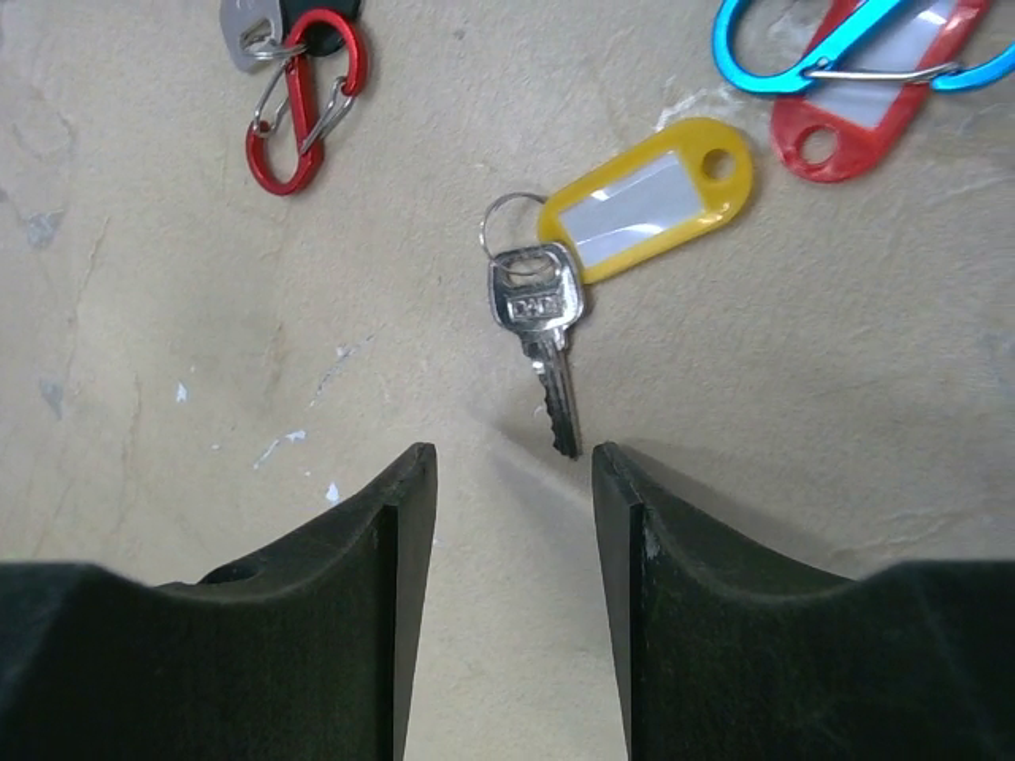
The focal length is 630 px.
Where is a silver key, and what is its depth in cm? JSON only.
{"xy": [536, 308], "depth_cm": 15.0}
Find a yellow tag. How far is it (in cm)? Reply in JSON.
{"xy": [682, 183], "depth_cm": 12.5}
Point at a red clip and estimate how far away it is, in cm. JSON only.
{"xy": [302, 86], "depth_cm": 15.8}
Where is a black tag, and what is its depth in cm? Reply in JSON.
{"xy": [322, 40], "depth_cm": 15.5}
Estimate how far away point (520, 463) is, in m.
0.165
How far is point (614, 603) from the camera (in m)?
0.115
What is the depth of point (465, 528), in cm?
18.0
